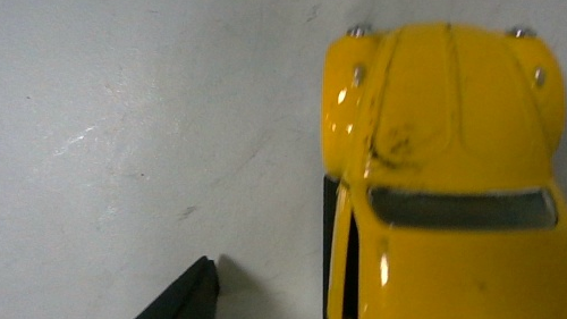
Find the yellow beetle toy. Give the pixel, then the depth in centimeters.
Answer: (454, 227), 7.0 cm
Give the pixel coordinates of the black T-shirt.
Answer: no black T-shirt visible
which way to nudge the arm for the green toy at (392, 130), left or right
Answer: not in this picture
